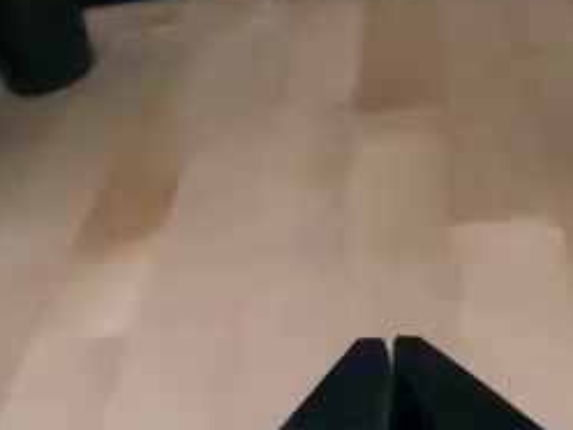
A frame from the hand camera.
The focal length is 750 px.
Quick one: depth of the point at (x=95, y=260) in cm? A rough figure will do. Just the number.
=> 37
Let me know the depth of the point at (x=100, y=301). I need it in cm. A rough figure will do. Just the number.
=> 34
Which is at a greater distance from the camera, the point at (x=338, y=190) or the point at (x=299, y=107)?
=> point at (x=299, y=107)
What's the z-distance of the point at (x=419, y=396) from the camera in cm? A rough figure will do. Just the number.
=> 8
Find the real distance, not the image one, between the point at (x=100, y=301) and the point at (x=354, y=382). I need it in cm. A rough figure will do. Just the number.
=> 27
